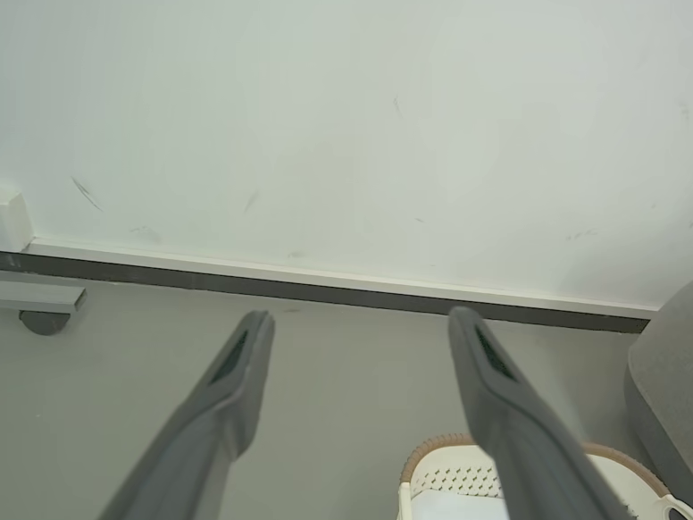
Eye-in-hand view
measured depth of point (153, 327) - 73.4 centimetres
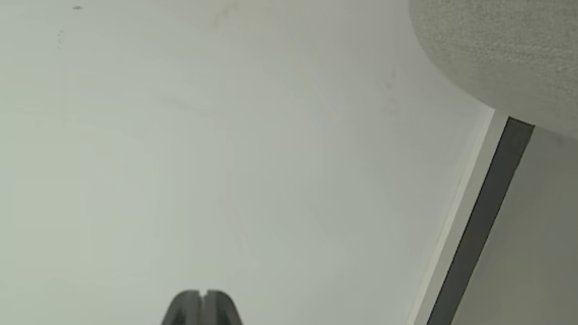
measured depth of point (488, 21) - 30.7 centimetres
